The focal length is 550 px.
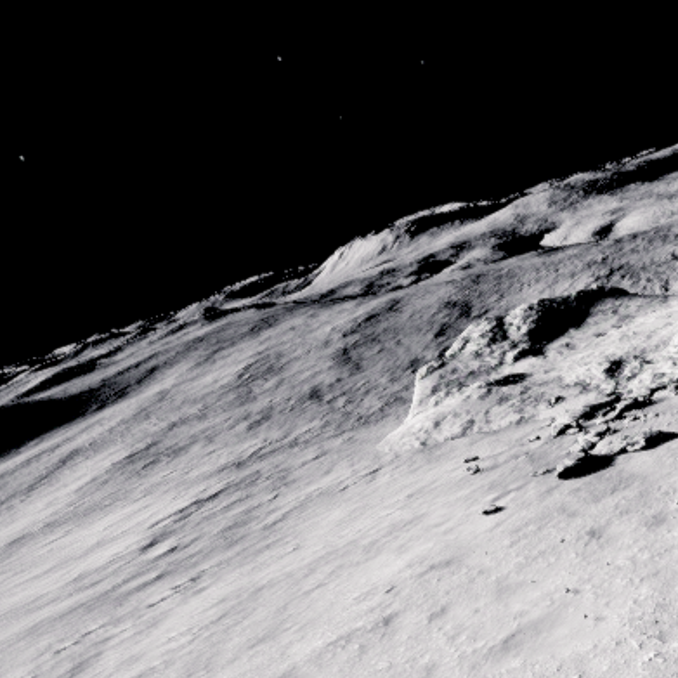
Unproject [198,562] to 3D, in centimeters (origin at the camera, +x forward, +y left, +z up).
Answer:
(2162, 554, -874)

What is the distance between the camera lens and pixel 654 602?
791cm

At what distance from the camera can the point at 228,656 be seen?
1184 centimetres

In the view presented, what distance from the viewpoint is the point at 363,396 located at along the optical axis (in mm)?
56068

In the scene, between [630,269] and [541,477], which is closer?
[541,477]

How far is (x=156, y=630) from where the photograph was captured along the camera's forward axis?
1546 cm

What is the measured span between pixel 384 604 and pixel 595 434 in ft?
33.5

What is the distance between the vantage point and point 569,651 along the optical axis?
7.56 m

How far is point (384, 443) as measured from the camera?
34761 mm

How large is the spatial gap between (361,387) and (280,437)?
1336cm

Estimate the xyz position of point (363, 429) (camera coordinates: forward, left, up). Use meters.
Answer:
(43.21, -1.70, -6.97)

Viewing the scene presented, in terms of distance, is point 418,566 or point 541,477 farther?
point 541,477

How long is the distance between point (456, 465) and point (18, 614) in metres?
19.9

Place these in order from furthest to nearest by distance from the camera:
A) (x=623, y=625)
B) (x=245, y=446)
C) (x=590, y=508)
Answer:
(x=245, y=446) > (x=590, y=508) > (x=623, y=625)

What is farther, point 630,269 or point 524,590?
point 630,269

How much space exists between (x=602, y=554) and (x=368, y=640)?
4276 millimetres

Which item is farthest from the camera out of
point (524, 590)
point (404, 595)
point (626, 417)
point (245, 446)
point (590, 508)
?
point (245, 446)

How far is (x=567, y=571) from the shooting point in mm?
9785

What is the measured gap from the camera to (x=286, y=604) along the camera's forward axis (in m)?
13.6

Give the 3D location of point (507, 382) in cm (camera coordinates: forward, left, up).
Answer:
(3436, -994, -263)

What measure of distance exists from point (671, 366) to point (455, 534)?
16.3 metres

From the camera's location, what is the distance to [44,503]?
2335 inches

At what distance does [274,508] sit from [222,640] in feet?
45.6
